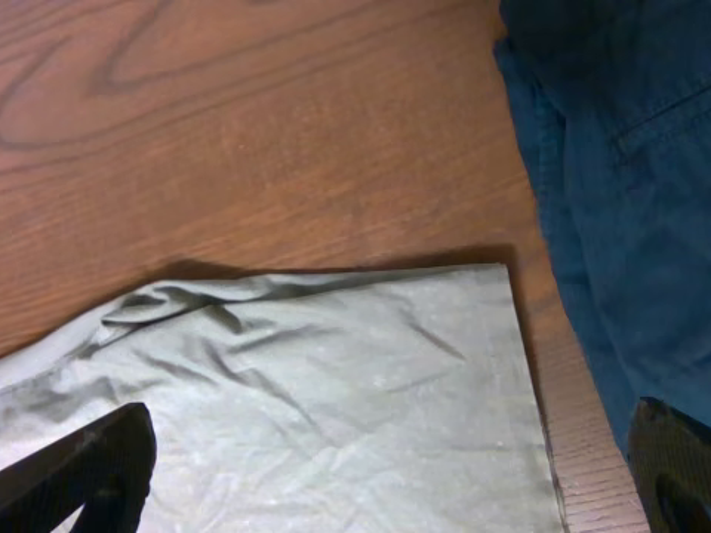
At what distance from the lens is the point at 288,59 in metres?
0.305

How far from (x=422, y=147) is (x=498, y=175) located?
0.154ft

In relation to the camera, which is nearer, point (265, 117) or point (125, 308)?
point (265, 117)

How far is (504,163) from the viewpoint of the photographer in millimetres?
266

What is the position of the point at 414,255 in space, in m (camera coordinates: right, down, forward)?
(0.035, -0.007, 0.285)

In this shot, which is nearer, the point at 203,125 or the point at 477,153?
the point at 477,153

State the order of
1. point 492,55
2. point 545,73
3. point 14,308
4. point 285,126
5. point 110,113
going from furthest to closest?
point 14,308 > point 110,113 > point 285,126 > point 492,55 > point 545,73

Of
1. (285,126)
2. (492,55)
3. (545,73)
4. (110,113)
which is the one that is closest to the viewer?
(545,73)

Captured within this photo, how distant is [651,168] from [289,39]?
223 millimetres

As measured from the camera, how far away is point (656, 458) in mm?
79

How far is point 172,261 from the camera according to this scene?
33.8 centimetres

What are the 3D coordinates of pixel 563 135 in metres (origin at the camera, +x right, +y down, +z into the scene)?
(0.108, -0.068, 0.242)

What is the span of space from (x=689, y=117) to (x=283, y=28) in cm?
23.7

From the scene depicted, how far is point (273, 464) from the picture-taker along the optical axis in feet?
1.044

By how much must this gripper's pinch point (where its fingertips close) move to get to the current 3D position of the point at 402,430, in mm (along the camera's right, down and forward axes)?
(23, 65, 196)

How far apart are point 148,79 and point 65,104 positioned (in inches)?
2.88

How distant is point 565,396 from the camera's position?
26.0 centimetres

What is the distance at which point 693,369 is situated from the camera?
0.224m

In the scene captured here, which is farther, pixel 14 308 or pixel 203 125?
pixel 14 308

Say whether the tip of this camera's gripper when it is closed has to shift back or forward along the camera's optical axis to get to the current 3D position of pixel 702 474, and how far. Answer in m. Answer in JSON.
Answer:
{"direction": "back", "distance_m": 0.027}

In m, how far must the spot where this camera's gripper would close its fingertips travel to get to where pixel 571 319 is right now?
0.191

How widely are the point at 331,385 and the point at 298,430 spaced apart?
0.124 feet

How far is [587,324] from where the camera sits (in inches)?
9.65

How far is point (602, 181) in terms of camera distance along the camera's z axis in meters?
0.233

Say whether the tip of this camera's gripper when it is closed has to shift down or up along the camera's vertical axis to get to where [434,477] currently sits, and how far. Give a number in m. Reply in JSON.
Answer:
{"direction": "down", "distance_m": 0.092}

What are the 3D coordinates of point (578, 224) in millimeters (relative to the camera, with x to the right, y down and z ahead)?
(113, -21, 237)

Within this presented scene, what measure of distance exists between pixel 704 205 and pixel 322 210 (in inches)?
8.12
